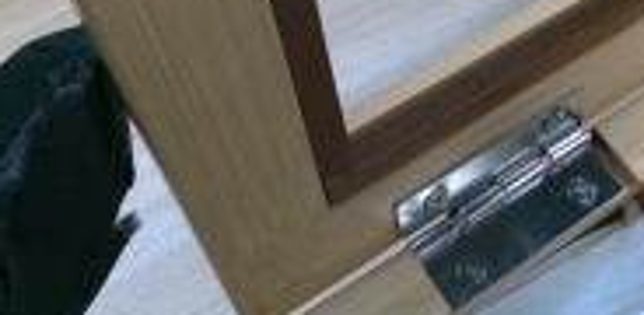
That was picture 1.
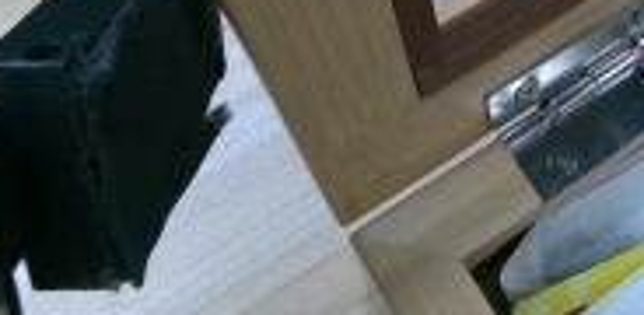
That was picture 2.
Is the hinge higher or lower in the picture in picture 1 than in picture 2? lower
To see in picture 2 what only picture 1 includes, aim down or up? up
